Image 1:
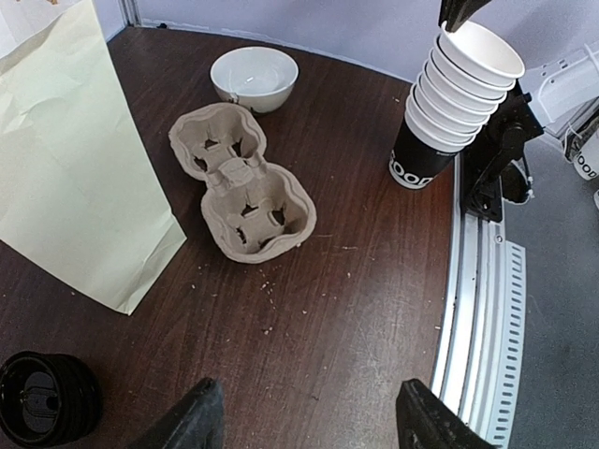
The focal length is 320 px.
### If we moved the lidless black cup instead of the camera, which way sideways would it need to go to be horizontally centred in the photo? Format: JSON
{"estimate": "right"}

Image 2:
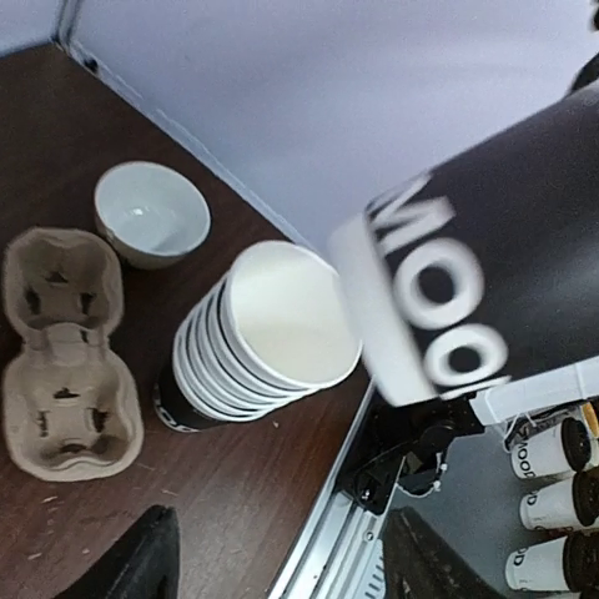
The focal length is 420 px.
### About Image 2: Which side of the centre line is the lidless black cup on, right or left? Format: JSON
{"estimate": "right"}

